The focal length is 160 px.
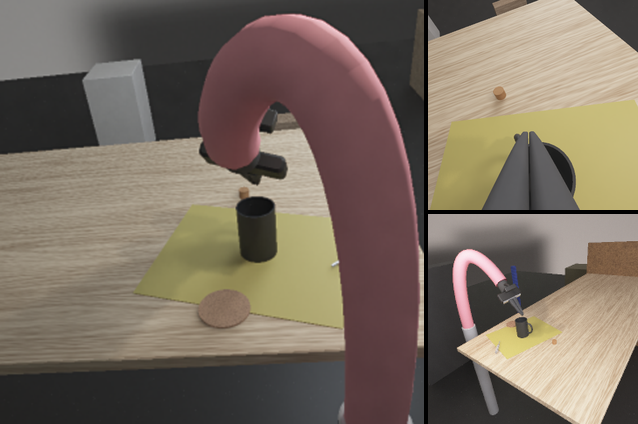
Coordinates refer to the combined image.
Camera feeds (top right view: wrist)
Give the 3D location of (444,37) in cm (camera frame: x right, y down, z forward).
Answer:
(-30.7, -23.4, 54.2)

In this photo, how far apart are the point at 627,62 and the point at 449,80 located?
1.449ft

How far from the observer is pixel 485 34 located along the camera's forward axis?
1.677 ft

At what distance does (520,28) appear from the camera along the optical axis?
1.634ft

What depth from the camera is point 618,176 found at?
0.247 m

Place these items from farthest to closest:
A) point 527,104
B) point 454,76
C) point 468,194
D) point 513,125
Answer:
point 454,76 > point 527,104 > point 513,125 > point 468,194

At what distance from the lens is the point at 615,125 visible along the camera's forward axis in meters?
0.289

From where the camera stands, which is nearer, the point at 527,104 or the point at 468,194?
the point at 468,194

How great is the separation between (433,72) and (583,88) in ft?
1.345

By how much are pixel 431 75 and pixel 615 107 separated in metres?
0.475

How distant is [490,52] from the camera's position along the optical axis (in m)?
0.459

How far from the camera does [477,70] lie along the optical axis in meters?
0.427

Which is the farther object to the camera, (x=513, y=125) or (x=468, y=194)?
(x=513, y=125)

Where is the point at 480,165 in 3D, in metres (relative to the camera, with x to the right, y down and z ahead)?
(-0.095, 0.110, 0.285)

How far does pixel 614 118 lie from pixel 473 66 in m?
0.368

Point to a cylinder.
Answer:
(499, 93)

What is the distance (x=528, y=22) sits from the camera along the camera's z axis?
1.676ft

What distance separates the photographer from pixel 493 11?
2397 millimetres
